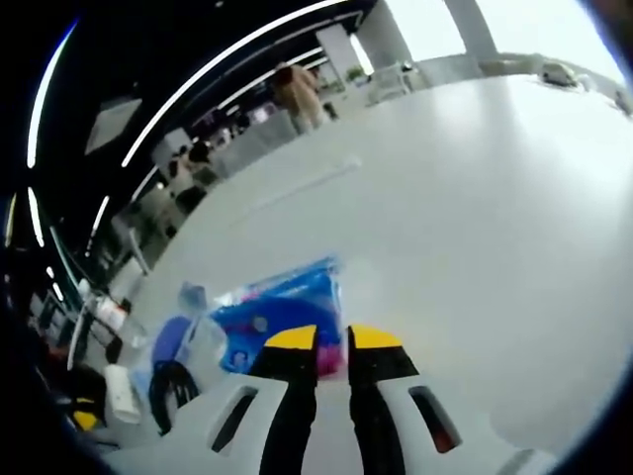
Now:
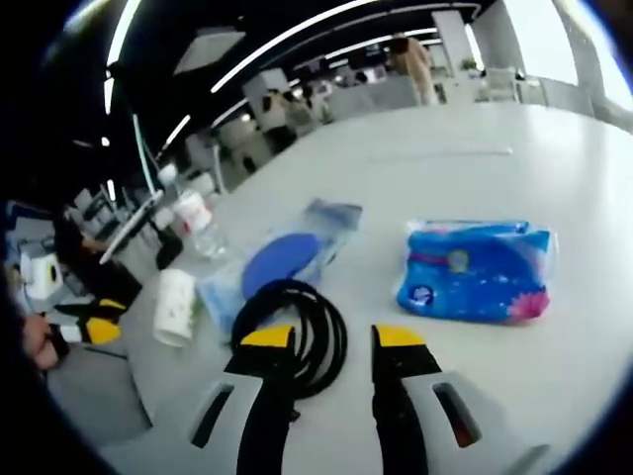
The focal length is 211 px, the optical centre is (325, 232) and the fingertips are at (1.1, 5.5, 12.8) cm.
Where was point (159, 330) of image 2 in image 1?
[115, 410]
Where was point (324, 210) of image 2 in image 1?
[187, 293]
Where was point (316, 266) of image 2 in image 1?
[184, 345]
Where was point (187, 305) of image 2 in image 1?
[126, 389]
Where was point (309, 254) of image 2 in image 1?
[180, 335]
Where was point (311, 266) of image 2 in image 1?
[181, 346]
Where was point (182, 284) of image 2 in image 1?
[119, 374]
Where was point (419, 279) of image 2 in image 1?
[235, 346]
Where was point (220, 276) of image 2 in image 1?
[142, 362]
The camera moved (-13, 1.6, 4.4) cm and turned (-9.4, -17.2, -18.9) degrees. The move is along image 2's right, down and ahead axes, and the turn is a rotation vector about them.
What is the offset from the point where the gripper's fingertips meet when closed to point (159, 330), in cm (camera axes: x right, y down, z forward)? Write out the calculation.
In image 1: (115, 410)
Lens distortion: too large to triangulate
Estimated depth ~ 15.8 cm
Right of the camera ~ -18.1 cm
Down from the camera ~ 10.7 cm
Offset = (right, down, depth) - fingertips = (-18.1, 10.7, 15.8) - (1.1, 5.5, 12.8) = (-19.2, 5.2, 3.0) cm
Between the fingers? no
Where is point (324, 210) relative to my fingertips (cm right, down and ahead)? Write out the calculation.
In image 1: (187, 293)
Lens distortion: too large to triangulate
Estimated depth ~ 26.8 cm
Right of the camera ~ 0.0 cm
Down from the camera ~ -2.9 cm
Offset = (right, down, depth) - fingertips = (0.0, -2.9, 26.8) - (1.1, 5.5, 12.8) = (-1.1, -8.4, 14.0) cm
Between the fingers? no
